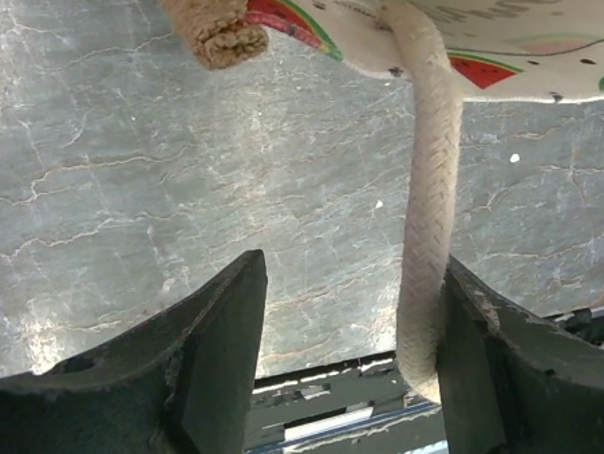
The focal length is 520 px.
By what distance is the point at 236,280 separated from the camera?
4.74 inches

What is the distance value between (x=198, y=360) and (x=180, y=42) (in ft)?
0.586

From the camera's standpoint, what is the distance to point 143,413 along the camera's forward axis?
6.5 cm

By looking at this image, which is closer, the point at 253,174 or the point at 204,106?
the point at 204,106

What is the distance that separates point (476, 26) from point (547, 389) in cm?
14.0

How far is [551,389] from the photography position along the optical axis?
2.31 inches

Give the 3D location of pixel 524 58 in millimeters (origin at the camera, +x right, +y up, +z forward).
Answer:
(63, 48, 139)

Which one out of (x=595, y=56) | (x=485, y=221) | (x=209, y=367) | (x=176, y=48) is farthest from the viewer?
(x=485, y=221)

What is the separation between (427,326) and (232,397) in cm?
4.4

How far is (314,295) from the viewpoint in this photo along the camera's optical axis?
0.330 metres

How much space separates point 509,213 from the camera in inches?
13.76

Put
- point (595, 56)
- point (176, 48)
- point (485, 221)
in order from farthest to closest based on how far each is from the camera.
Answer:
1. point (485, 221)
2. point (176, 48)
3. point (595, 56)

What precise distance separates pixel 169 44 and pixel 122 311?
14.4 cm

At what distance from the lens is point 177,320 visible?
98 mm

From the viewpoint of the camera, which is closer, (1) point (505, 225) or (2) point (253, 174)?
(2) point (253, 174)

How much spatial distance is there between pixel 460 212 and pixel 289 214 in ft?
0.383

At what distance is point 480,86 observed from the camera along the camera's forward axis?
4.67 inches

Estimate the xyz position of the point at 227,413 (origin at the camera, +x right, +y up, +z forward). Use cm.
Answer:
(-1.4, -3.6, 10.7)

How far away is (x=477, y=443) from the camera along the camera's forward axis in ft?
0.304

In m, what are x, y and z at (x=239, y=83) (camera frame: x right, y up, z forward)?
(-0.029, 0.068, 0.246)

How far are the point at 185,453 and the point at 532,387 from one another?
5.1cm

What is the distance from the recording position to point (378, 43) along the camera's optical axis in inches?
4.38

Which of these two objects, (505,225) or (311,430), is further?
(311,430)
